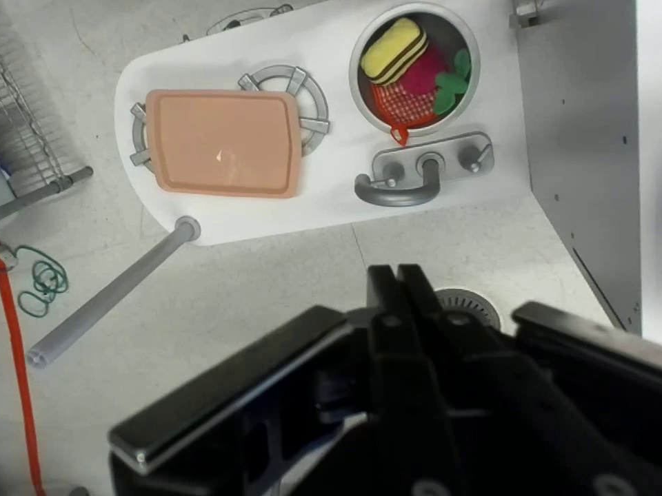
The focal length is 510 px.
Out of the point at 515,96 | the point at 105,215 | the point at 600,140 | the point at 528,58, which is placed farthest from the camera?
the point at 105,215

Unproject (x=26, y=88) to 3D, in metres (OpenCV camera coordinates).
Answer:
(-0.778, -0.408, 1.262)

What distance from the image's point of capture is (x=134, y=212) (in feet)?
4.474

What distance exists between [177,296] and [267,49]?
3.170 feet

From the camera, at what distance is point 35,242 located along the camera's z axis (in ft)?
4.805

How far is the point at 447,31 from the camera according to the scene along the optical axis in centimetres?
64.6

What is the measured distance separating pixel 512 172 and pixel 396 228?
0.573 meters

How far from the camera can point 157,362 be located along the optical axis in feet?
5.251

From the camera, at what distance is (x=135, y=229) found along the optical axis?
138.7cm

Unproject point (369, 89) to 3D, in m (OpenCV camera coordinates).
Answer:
(0.052, -0.215, 0.687)

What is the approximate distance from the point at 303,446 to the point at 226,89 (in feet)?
2.161

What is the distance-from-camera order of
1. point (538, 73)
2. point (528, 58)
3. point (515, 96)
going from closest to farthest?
1. point (538, 73)
2. point (528, 58)
3. point (515, 96)

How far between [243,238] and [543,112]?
47.5cm

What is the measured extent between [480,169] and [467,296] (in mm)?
663

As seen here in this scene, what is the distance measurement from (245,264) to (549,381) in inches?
51.88

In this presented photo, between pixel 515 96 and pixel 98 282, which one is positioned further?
pixel 98 282

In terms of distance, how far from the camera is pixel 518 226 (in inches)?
47.56

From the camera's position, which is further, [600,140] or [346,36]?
[346,36]

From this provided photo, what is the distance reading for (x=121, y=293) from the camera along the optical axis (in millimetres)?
629

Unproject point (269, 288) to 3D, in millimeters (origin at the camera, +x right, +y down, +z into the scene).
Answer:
(-171, 113, 1405)

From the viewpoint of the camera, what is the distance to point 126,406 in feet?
5.625

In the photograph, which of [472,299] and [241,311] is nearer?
[472,299]

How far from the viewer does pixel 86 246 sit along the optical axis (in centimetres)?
143.9
